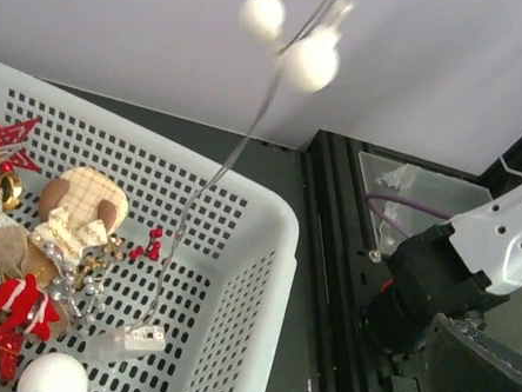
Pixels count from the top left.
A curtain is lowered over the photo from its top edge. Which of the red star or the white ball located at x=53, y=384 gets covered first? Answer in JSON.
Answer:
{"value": "the red star"}
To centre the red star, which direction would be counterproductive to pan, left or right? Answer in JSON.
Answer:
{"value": "right"}
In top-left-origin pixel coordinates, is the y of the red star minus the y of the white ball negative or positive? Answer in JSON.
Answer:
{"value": "negative"}
